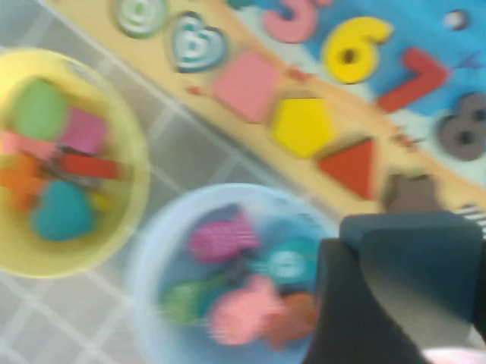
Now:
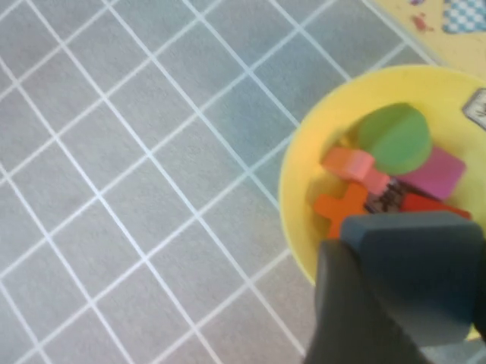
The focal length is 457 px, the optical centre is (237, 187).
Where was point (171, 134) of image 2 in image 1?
out of view
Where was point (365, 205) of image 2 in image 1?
[43, 167]
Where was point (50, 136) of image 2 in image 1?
out of view
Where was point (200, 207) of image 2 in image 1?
out of view
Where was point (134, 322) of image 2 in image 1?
out of view
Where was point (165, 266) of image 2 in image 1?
out of view
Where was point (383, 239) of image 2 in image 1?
on the gripper
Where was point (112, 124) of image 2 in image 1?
out of view
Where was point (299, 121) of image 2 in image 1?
out of view
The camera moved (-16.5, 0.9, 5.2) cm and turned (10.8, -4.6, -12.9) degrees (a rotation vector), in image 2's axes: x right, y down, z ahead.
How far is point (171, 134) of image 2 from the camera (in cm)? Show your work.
In image 1: out of view, so can't triangulate
Estimated depth: about 27.8 cm
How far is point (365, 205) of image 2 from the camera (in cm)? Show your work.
In image 1: (43, 167)
Lens distortion: small
Without the rotation = (43, 167) rotated by (-10.8, 4.6, 12.9) degrees = (84, 214)
Disparity in x = 84 - 365 = -281 px
Pixels from centre = 84 - 237 = -153 px
Depth = (focal length * move right - pixels from centre * move ahead) / disparity = (457 * (-16.5) - (-153) * 5.2) / (-281) = (-7540.5 - (-795.6)) / (-281) = -6744.9 / (-281) = 24.0 cm
